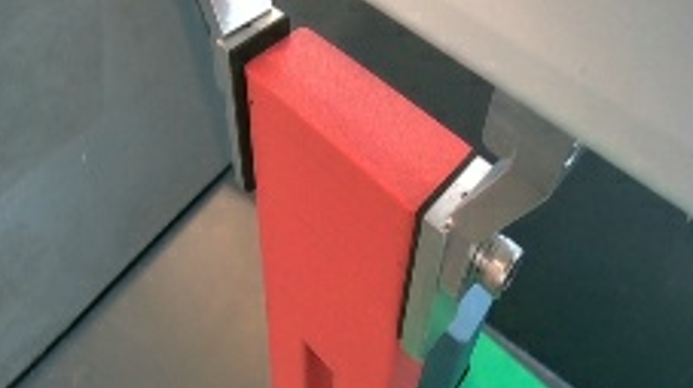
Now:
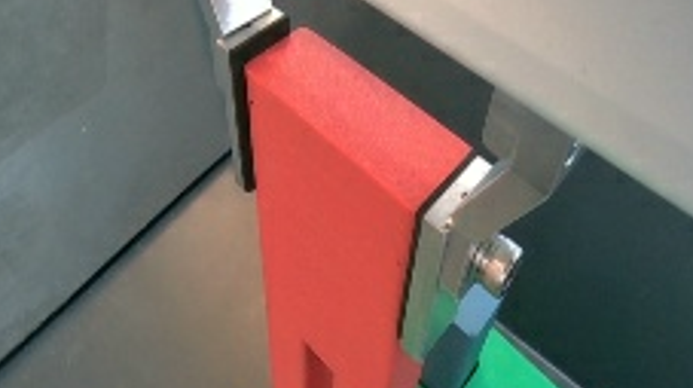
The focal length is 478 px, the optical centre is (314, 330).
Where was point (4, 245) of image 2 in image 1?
[9, 274]
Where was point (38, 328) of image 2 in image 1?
[43, 352]
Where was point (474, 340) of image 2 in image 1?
[465, 344]
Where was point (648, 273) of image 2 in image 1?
[625, 273]
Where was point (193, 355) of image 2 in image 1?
[196, 372]
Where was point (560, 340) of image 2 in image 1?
[545, 340]
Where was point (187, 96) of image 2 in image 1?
[181, 120]
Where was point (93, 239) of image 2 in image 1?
[94, 264]
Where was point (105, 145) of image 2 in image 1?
[103, 171]
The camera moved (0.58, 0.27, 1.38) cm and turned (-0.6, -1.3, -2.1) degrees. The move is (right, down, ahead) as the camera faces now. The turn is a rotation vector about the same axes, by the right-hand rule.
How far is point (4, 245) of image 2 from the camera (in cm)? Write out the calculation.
In image 1: (9, 274)
Lens distortion: small, but non-square pixels can throw off triangulation
Estimated depth ≈ 32.2 cm
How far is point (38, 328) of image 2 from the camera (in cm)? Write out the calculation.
In image 1: (43, 352)
Lens distortion: small
Corrected for the turn = (43, 352) rotated by (0.6, 1.3, 2.1) degrees = (57, 337)
Parallax in x = 57 − 38 = 19 px
Pixels from centre = 57 − 314 = -257 px
Depth = (focal length × move right − pixels from centre × move ahead) ÷ parallax = (478 × 0.58 − (-257) × 1.38) ÷ 19 = (277.24 − (-354.66)) ÷ 19 = 631.9 ÷ 19 = 33.3 cm
